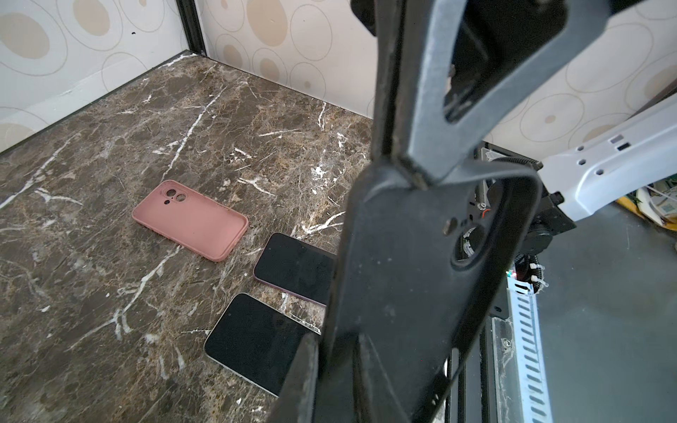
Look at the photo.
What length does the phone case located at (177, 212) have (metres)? close to 0.154 meters
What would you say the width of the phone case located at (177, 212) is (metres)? Maybe 0.076 meters.
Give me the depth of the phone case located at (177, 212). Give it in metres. I'd say 0.350 meters.
